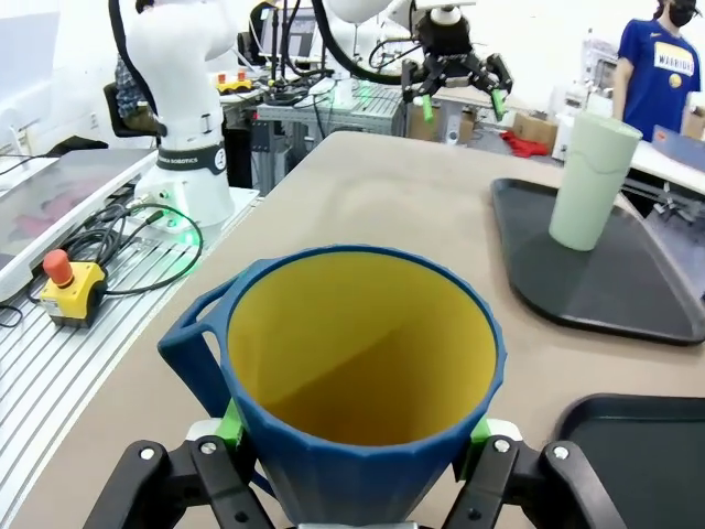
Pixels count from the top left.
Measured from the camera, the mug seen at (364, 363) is 14.8 cm away.
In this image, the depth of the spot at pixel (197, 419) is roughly 23.6 cm.
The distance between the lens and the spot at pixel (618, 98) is 142.6 cm.
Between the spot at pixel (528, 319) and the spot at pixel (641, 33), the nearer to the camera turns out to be the spot at pixel (528, 319).
